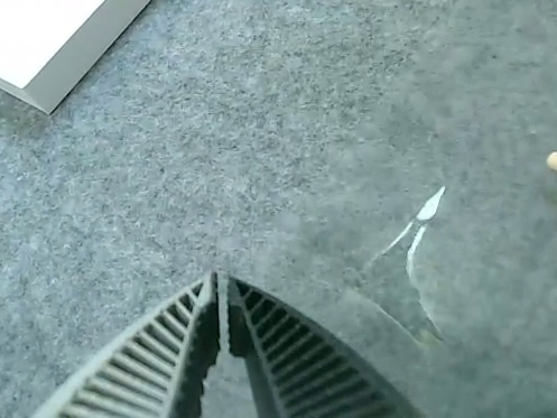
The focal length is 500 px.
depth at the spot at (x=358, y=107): 21.7 cm.
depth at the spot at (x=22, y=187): 24.0 cm.
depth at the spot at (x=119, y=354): 9.6 cm.
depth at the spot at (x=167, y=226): 21.1 cm.
